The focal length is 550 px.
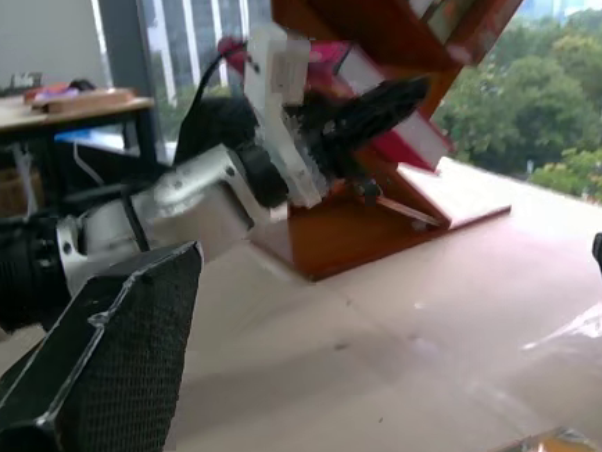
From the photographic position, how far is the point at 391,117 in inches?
13.78

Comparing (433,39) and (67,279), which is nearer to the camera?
(67,279)

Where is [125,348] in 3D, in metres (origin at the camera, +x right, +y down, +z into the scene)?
(-0.022, 0.016, 0.072)

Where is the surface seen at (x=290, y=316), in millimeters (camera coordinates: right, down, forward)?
(-7, 70, 430)

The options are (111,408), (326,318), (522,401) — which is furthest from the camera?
(326,318)

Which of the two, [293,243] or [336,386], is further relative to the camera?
[293,243]

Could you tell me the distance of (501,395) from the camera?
0.316 meters

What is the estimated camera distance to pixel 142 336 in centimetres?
7.7

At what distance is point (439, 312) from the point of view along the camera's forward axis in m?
0.412

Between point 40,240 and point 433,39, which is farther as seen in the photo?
point 433,39

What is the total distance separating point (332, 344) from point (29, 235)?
203mm

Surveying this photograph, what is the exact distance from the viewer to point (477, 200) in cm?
61.1

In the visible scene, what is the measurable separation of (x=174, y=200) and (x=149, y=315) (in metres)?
0.249

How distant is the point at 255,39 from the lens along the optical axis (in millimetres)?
322

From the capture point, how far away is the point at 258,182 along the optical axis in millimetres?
333

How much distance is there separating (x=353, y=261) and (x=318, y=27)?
0.814ft

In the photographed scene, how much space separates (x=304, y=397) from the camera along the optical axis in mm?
336

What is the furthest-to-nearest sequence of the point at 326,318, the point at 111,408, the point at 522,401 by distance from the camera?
the point at 326,318 > the point at 522,401 > the point at 111,408

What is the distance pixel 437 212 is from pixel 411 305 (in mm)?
147

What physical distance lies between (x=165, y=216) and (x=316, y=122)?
108 mm

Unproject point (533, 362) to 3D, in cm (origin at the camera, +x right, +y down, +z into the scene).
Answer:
(15.0, 8.8, 34.2)

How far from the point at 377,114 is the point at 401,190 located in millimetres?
224

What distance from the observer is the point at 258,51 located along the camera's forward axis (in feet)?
1.046
